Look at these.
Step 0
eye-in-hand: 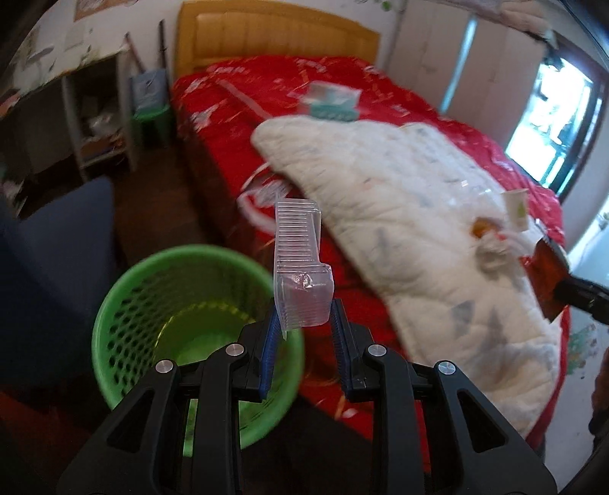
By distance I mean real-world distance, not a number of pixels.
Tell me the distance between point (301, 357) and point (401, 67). 264.2 cm.
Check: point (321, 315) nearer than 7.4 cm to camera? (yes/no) No.
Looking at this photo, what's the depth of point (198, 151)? 63.4 cm.
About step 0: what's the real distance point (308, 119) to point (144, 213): 89.4 cm.
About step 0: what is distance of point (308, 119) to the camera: 49.5 cm.
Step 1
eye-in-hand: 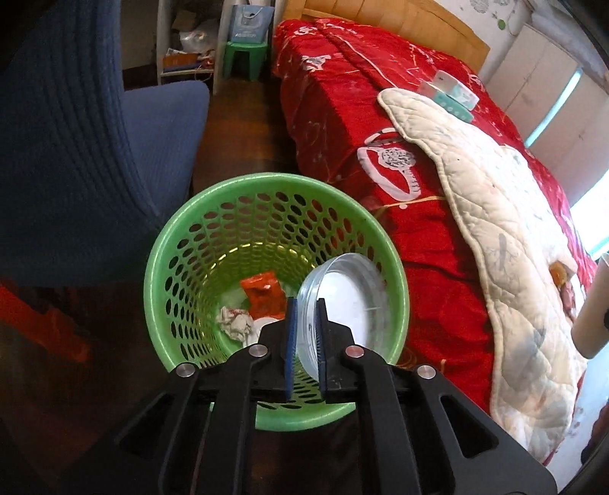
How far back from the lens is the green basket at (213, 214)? 25.6 cm.
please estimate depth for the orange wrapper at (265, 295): 38.5 cm.
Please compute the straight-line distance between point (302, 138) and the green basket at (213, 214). 48.7 cm.
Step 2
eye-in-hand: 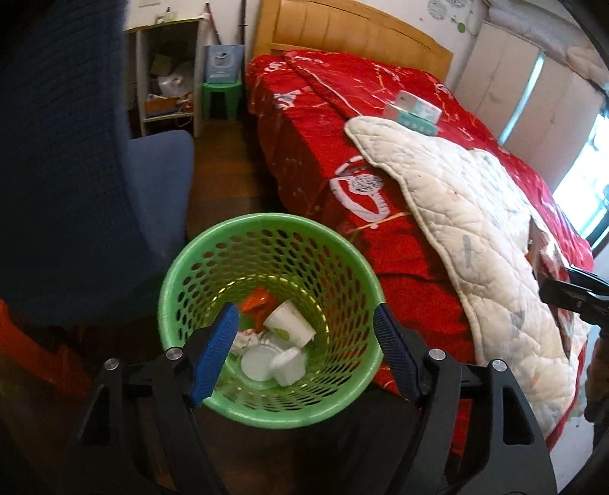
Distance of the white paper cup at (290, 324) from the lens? 40.2 cm.
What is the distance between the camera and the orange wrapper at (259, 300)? 41.3 cm.
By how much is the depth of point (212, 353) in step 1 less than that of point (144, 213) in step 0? 62.3 cm.
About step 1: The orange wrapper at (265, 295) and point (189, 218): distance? 20.6 cm.
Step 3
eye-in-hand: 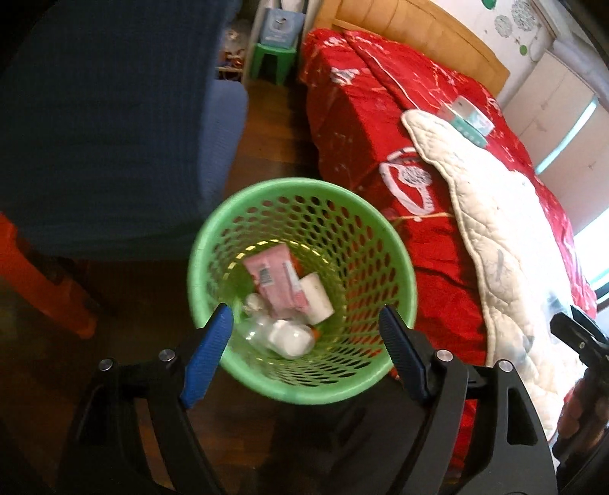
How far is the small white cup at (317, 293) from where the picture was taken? 41.6 cm.
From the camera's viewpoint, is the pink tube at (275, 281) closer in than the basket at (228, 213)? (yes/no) No.
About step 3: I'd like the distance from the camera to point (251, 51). 96.3 cm.
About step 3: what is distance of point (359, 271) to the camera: 37.8 cm.
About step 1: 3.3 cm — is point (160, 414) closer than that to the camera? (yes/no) No.
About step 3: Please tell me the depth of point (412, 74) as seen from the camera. 74.2 cm.
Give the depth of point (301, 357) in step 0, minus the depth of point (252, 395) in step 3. -28.3 cm.
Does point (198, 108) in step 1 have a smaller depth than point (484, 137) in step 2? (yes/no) Yes.
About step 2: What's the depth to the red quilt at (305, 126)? 57.2 cm.
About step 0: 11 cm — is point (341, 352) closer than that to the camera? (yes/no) Yes.
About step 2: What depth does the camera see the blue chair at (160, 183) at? 34.2 cm.
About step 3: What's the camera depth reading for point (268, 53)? 109.4 cm.
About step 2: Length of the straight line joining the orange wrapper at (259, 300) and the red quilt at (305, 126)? 45.7 cm.
